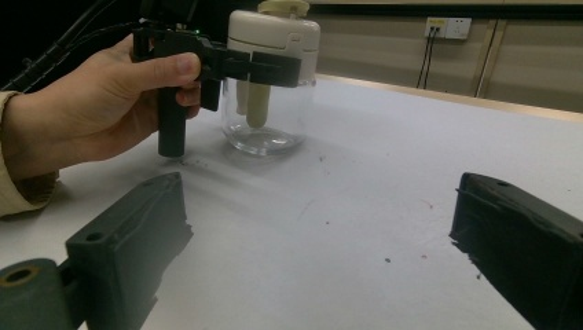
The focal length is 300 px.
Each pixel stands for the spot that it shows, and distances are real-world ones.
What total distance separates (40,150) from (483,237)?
0.896 ft

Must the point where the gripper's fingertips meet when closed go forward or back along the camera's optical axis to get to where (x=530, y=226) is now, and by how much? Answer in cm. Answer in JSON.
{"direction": "back", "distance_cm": 4.6}

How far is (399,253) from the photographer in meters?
0.18

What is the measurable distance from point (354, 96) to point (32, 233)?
0.38 metres

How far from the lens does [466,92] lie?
4.369 ft

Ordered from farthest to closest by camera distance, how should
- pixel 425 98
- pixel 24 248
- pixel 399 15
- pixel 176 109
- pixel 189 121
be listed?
pixel 399 15 > pixel 425 98 > pixel 189 121 > pixel 176 109 > pixel 24 248

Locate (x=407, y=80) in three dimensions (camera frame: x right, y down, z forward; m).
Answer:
(0.565, -0.408, 1.443)

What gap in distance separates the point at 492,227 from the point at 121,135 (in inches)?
10.07

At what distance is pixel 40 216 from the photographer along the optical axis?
0.22m

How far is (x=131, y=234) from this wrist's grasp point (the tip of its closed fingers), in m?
0.07

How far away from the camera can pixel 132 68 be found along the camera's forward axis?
0.660 feet

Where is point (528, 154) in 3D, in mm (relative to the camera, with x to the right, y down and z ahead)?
(219, -9, 273)

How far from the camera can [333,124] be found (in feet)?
1.14

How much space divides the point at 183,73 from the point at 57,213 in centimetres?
14.8

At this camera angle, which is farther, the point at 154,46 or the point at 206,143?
the point at 206,143

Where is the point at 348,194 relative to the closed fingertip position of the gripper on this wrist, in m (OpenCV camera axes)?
(0.036, 0.017, 0.120)

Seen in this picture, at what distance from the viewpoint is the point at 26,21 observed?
624 mm

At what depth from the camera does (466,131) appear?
319mm

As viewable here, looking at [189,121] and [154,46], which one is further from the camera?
[189,121]

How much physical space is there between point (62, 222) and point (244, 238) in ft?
0.46

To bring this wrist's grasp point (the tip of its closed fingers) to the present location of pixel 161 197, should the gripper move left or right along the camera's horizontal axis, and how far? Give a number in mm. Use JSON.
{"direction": "left", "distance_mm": 42}

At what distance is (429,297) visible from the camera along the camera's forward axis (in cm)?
15.4

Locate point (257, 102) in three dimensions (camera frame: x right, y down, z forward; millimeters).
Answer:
(-28, -52, 249)

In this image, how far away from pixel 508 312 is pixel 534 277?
106mm

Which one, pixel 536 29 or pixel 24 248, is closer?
pixel 24 248

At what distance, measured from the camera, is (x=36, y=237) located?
0.21 meters

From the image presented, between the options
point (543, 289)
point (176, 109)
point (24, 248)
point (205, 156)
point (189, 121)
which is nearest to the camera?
point (543, 289)
